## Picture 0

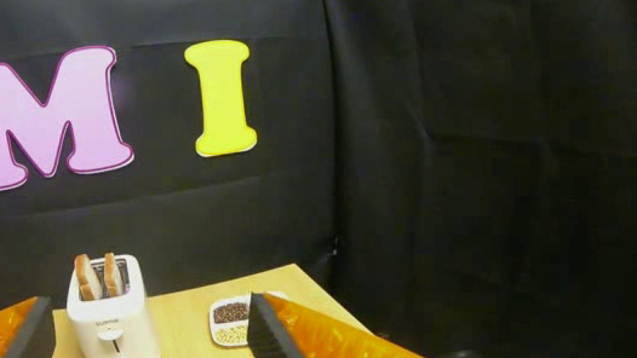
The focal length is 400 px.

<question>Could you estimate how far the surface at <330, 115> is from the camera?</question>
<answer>112.8 centimetres</answer>
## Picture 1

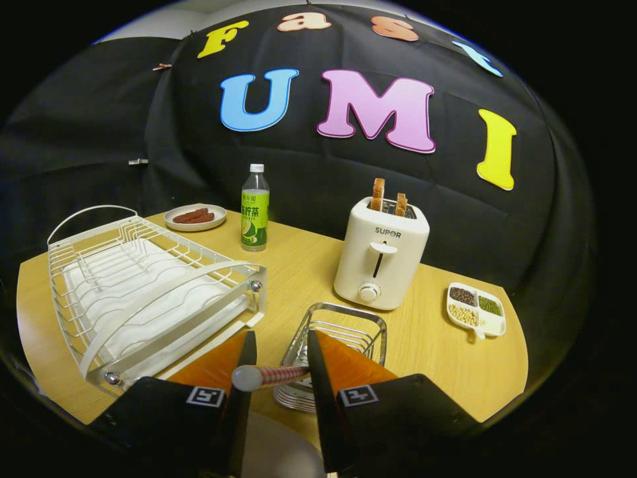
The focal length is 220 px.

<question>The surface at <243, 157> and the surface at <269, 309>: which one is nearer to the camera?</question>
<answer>the surface at <269, 309></answer>
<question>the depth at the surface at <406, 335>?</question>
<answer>27.4 centimetres</answer>
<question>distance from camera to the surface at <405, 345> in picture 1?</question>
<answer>25.7 centimetres</answer>
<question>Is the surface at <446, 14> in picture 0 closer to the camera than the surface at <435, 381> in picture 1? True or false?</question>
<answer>false</answer>
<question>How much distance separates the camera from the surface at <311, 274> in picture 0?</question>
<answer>116.9 centimetres</answer>
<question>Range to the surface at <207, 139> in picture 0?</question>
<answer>89.4 centimetres</answer>
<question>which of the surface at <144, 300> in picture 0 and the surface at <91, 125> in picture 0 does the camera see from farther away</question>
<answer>the surface at <91, 125> in picture 0</answer>
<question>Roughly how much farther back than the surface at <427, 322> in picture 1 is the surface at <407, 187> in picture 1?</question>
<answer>26.3 centimetres</answer>
